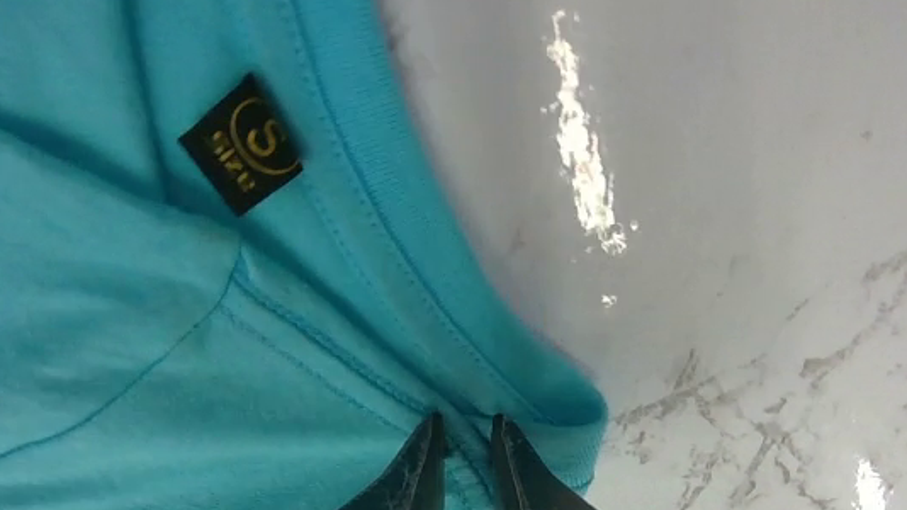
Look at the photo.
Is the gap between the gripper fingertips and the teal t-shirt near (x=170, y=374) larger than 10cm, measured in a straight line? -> Nope
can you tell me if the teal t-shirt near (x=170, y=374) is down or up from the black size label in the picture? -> Down
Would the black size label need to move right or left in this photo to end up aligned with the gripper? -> Right
